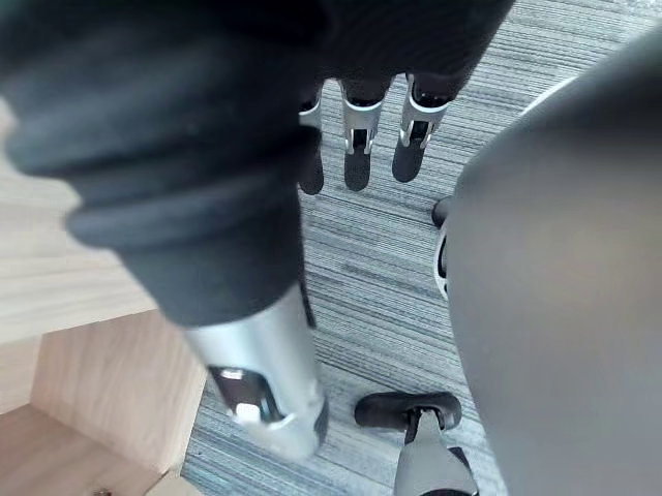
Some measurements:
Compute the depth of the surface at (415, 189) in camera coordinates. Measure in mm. 584
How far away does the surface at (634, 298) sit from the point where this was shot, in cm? 8.7
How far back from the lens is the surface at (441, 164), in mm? 575
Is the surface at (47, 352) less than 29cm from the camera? No.
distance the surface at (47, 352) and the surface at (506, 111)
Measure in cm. 101.9
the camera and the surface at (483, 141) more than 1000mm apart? No.
